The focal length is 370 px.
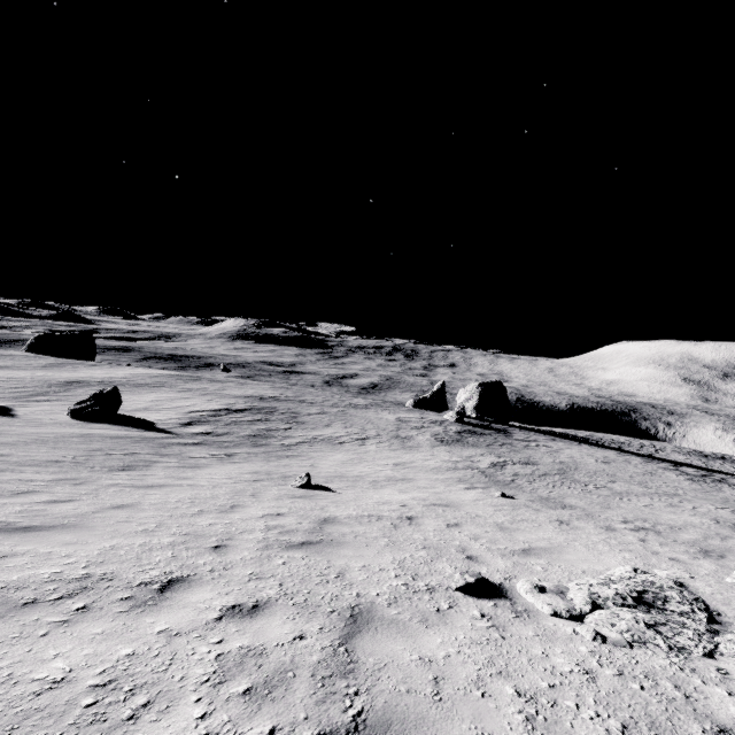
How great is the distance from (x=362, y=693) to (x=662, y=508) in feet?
48.4

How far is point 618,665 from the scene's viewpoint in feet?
11.0

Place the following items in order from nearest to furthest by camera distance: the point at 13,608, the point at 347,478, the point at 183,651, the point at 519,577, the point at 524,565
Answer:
the point at 183,651, the point at 13,608, the point at 519,577, the point at 524,565, the point at 347,478

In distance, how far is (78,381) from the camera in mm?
42125

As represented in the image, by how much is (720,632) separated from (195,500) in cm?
897

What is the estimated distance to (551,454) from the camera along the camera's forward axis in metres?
27.0

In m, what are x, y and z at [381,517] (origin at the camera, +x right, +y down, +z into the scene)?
(0.35, 3.61, 8.85)

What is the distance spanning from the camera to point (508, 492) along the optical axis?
1426 centimetres

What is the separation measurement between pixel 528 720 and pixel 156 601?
351 centimetres

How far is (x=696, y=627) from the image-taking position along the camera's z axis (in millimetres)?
3834

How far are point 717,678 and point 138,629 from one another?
512 cm

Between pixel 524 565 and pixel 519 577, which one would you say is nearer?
pixel 519 577

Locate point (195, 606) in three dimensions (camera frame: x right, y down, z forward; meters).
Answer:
(-1.74, 2.43, 3.73)

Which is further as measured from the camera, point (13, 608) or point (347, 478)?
point (347, 478)

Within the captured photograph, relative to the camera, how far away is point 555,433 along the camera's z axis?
5078 centimetres

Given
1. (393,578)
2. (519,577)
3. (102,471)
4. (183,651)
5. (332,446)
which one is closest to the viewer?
(183,651)

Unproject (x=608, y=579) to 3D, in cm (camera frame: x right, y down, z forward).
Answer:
(336, 296, 514)

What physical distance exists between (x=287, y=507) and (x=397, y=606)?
17.0ft

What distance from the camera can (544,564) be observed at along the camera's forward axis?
6.18 m

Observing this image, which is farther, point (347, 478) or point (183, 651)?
point (347, 478)

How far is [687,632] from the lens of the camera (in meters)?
3.74

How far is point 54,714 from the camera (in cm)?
224

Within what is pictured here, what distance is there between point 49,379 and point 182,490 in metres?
46.4
